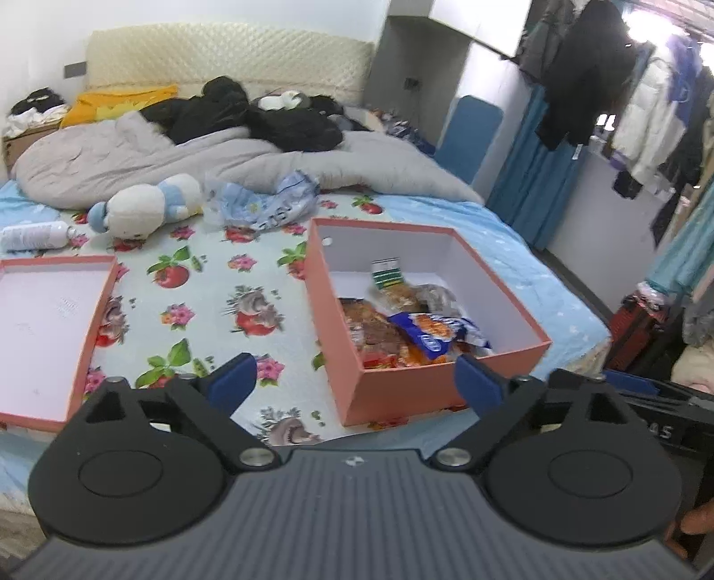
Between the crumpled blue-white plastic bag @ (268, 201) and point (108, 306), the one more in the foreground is point (108, 306).
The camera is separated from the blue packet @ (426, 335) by forty-eight centimetres.
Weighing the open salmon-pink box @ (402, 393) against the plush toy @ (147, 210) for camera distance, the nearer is the open salmon-pink box.
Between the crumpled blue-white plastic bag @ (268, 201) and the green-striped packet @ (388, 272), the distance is thirty-two centimetres.
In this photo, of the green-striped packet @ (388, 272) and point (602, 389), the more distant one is the green-striped packet @ (388, 272).
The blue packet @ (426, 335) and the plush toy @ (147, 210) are fifty-five centimetres apart.
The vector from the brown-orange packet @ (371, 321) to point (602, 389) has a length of forty-two centimetres.
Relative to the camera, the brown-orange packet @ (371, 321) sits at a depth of fifty centimetres.
